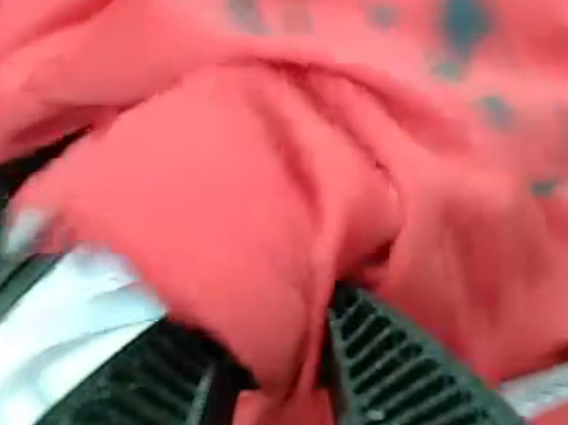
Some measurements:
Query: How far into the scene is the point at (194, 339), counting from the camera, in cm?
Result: 11.5 cm.
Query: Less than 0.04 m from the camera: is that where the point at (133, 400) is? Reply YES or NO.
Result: NO.
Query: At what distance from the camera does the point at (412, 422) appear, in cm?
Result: 9.4 cm.
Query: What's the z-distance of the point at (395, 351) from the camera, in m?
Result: 0.105 m.
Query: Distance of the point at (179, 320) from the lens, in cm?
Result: 11.8 cm.
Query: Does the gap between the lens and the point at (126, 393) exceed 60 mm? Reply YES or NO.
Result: YES.
